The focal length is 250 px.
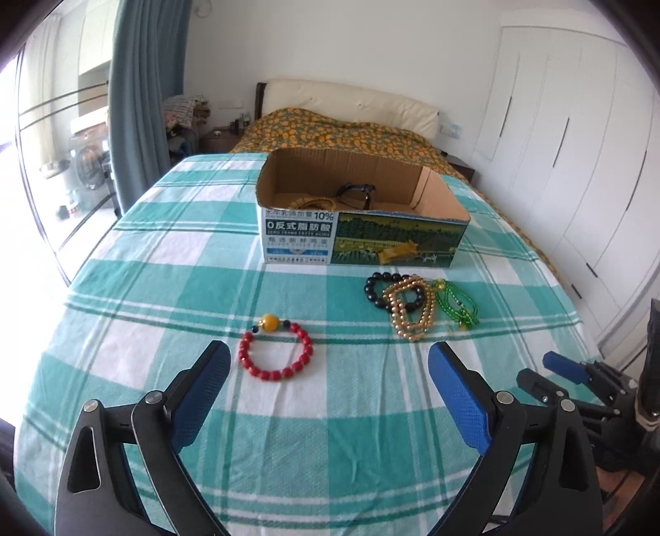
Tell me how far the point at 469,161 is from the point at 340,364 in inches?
122.37

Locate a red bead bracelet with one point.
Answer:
(270, 320)

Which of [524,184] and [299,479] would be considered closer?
[299,479]

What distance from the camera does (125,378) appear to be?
172 mm

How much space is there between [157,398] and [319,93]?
238.3 cm

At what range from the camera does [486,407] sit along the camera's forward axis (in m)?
0.06

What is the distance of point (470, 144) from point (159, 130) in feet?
9.96

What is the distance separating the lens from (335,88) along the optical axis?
1.82m

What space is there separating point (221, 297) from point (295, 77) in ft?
7.82

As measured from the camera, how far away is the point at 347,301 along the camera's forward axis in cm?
29.0

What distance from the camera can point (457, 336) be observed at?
267 mm

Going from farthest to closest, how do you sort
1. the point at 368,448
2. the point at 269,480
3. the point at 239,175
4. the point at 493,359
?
1. the point at 239,175
2. the point at 493,359
3. the point at 368,448
4. the point at 269,480

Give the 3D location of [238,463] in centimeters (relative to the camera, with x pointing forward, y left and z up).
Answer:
(14.7, 6.9, -14.7)

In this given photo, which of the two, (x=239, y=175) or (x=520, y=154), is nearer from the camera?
(x=239, y=175)

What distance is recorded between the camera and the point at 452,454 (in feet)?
0.54

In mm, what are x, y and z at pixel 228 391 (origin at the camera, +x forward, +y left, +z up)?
(193, 86, -103)

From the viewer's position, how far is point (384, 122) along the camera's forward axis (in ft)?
6.57

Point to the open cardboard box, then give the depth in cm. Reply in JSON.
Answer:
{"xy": [363, 237], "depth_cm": 30.5}

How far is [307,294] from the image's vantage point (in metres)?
0.29

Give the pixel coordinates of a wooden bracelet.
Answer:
[314, 203]
